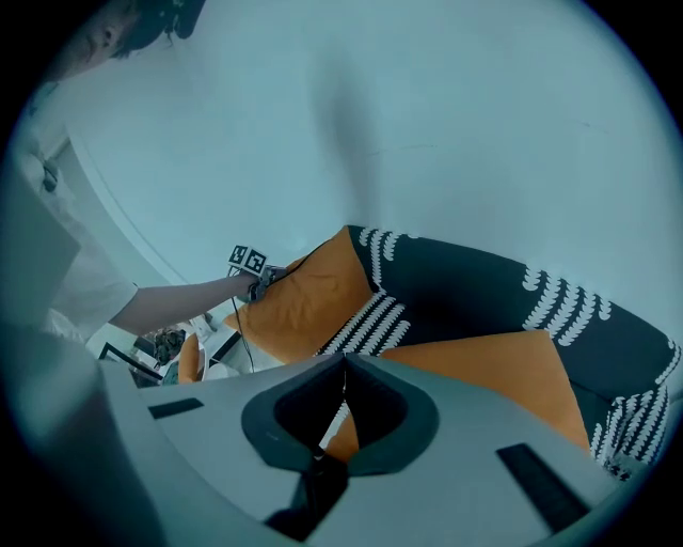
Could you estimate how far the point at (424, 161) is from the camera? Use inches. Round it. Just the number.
14
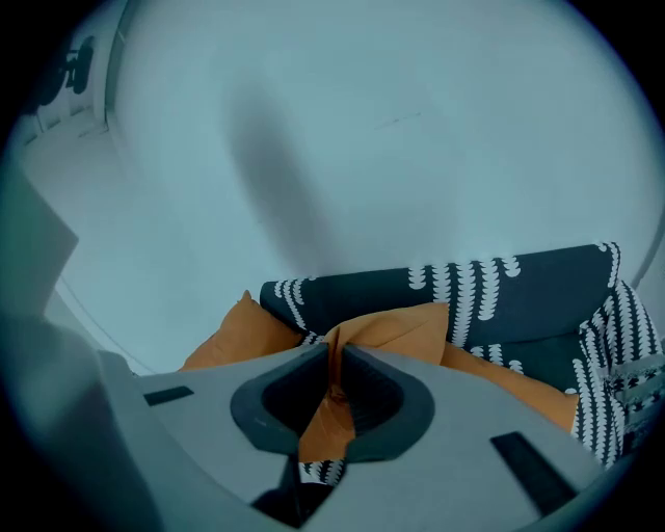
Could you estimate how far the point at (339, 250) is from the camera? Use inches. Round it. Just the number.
20
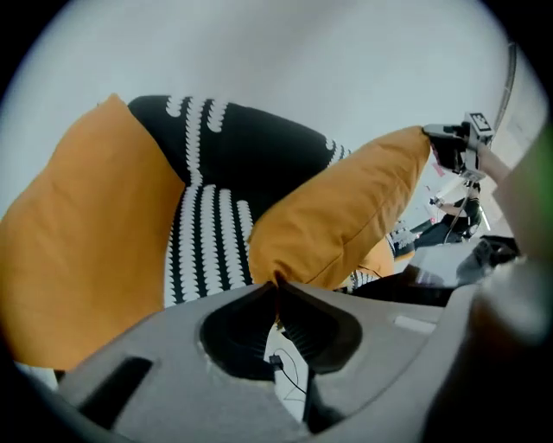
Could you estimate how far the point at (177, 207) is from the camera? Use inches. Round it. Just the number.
15
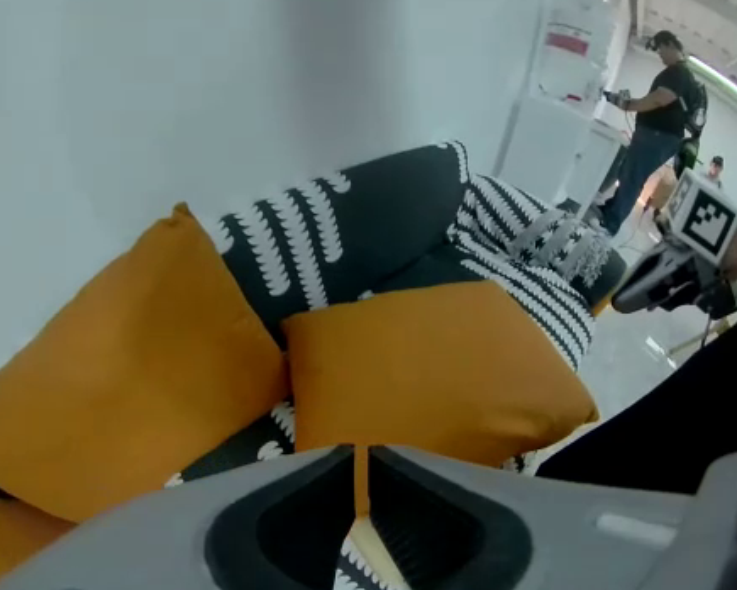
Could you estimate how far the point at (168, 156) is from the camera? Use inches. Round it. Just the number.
12
